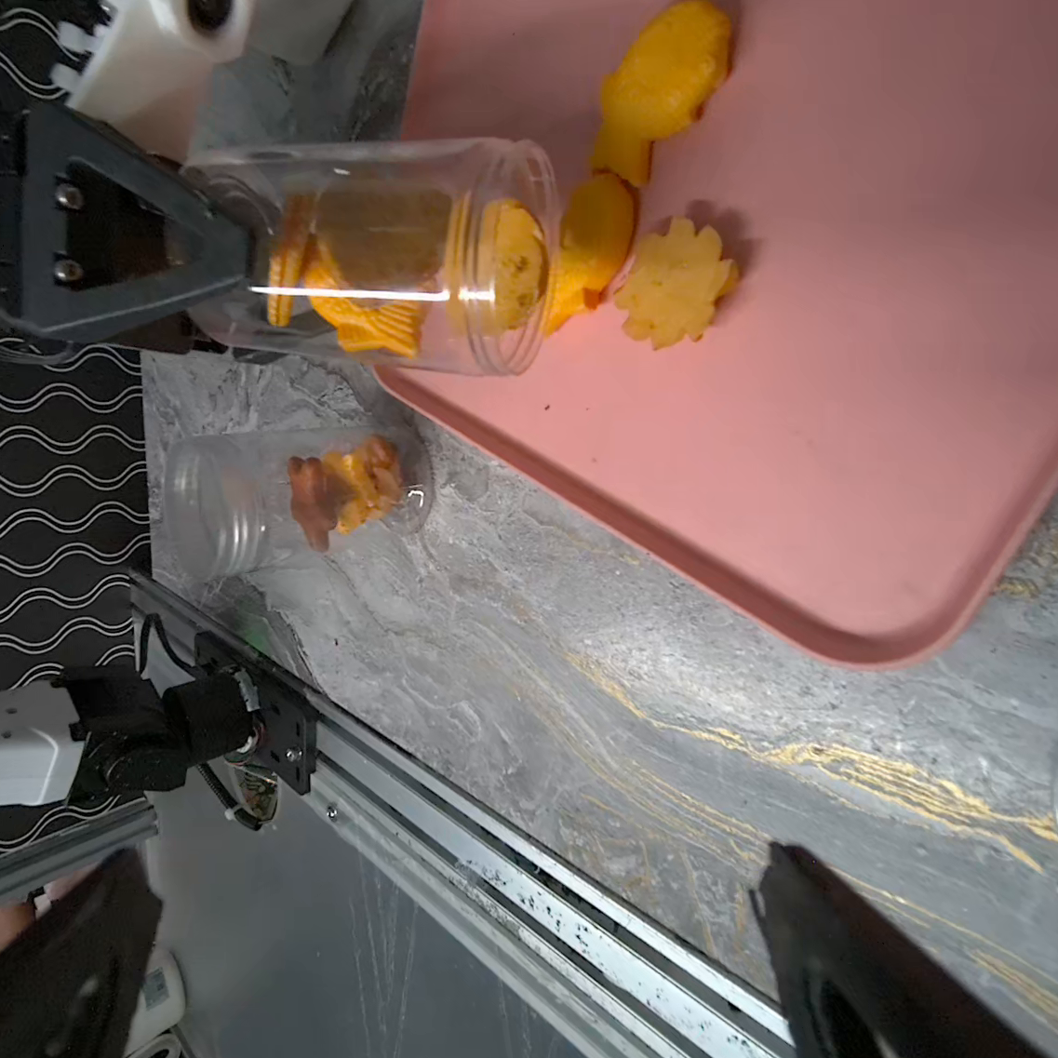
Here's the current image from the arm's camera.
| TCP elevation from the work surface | 18.2 centimetres |
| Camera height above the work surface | 24.4 centimetres |
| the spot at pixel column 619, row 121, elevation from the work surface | 2.0 centimetres |
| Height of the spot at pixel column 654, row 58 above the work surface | 2.4 centimetres |
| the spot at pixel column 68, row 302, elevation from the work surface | 18.2 centimetres |
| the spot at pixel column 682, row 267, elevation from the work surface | 1.9 centimetres |
